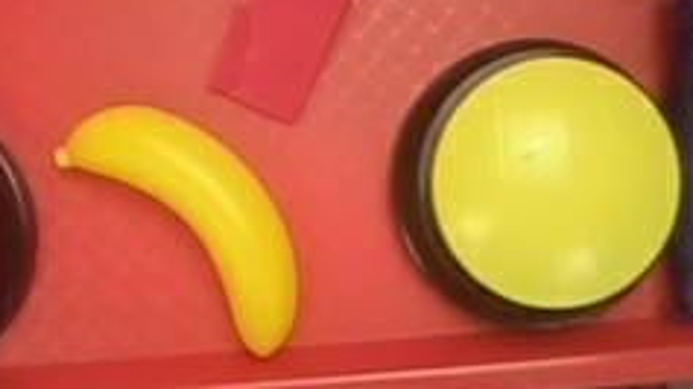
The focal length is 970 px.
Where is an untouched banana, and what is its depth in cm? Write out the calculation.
Pixel: (197, 214)
Opposite edges: (96, 111), (298, 306)
Apparent span = √((298 − 96)² + (306 − 111)²) = 281 px
Real span ≈ 8.3 cm
Depth = focal length × real span ÷ apparent span = 970 × 8.3 ÷ 281 = 28.7 cm
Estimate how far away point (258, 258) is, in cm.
28.0
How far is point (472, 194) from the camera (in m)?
0.270
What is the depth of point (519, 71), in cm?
26.9
